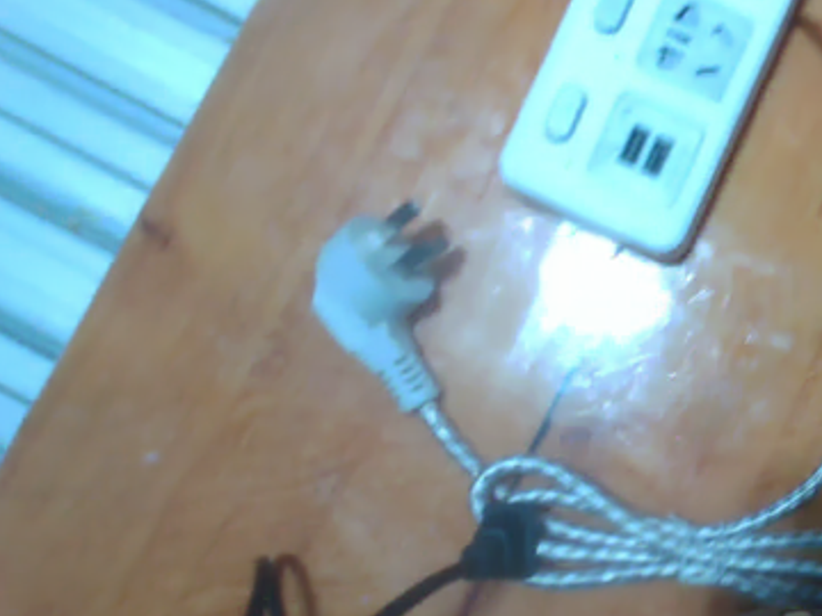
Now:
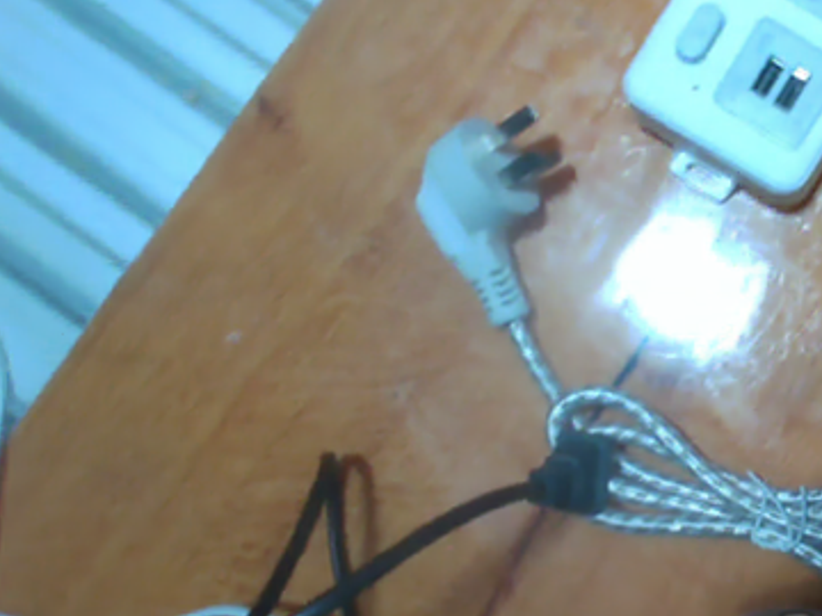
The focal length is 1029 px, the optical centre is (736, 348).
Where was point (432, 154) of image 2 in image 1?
[323, 254]
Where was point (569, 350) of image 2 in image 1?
[483, 423]
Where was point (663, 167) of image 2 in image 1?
[548, 236]
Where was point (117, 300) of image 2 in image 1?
[25, 437]
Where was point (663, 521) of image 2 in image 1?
[594, 574]
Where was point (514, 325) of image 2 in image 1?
[426, 407]
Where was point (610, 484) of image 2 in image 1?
[539, 547]
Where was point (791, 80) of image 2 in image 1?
[656, 146]
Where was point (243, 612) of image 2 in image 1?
out of view
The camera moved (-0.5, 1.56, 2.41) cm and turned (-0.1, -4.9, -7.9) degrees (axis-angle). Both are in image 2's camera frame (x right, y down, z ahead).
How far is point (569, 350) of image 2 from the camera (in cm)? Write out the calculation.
Same point in image 1: (483, 423)
Lens distortion: small
With the camera's turn undone = (483, 423) rotated by (0.1, 4.9, 7.9) degrees = (567, 391)
Disparity in y = 391 - 350 = 41 px
Pixels from centre = 391 - 348 = 43 px
Depth = (focal length * move down - pixels from centre * move ahead) / disparity = (1029 * 1.56 - 43 * 2.41) / 41 = (1605.24 - 103.63) / 41 = 1501.61 / 41 = 36.6 cm
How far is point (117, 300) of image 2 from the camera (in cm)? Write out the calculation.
Same point in image 1: (25, 437)
Lens distortion: small
With the camera's turn undone = (25, 437) rotated by (0.1, 4.9, 7.9) degrees = (143, 343)
Disparity in y = 343 - 300 = 43 px
Pixels from centre = 343 - 348 = -5 px
Depth = (focal length * move down - pixels from centre * move ahead) / disparity = (1029 * 1.56 - (-5) * 2.41) / 43 = (1605.24 - (-12.05)) / 43 = 1617.29 / 43 = 37.6 cm
